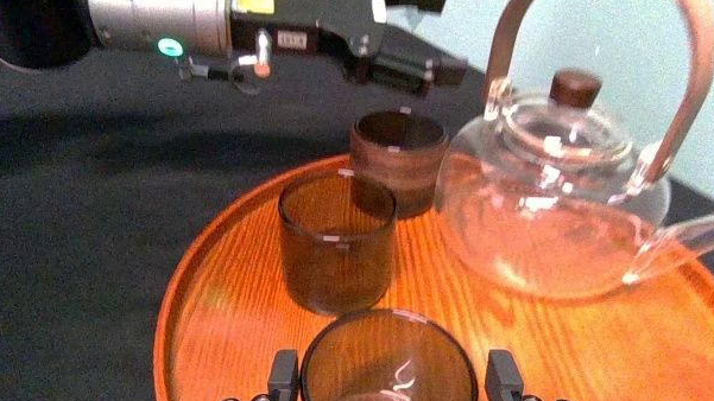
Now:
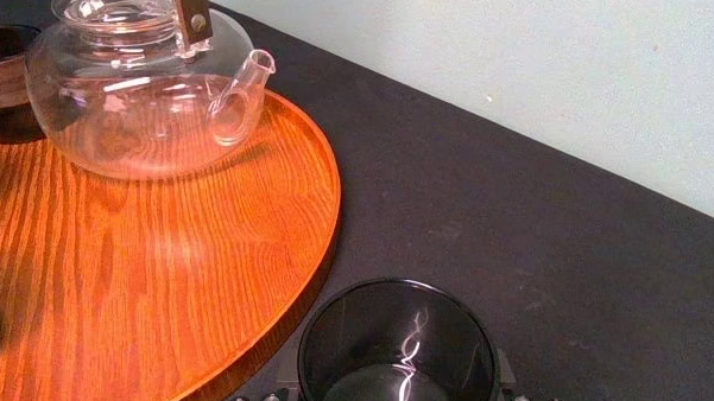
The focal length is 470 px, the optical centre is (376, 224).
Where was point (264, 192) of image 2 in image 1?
[661, 340]
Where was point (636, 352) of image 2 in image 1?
out of view
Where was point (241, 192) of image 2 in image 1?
[635, 334]
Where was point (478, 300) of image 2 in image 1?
out of view
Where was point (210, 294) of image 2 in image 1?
out of view
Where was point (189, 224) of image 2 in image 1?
[593, 362]
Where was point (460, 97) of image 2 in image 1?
out of view
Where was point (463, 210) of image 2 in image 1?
out of view
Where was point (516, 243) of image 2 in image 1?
out of view
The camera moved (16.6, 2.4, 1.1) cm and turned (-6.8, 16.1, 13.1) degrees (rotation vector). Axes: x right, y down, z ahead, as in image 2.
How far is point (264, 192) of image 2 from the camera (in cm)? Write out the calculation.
Same point in image 1: (661, 340)
Lens distortion: small
Without the rotation = (661, 340) rotated by (6.8, -16.1, -13.1) degrees = (511, 228)
Shift in x = 511 - 264 = 247 px
Pixels from centre = 511 - 376 = 135 px
Depth = (focal length · move right - pixels from centre · move ahead) / shift = (470 · 16.6 - 135 · 1.1) / 247 = (7802 - 148.5) / 247 = 7653.5 / 247 = 31.0 cm
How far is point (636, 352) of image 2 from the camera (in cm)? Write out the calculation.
Same point in image 1: out of view, so can't triangulate
Depth by eye ≈ 23.4 cm
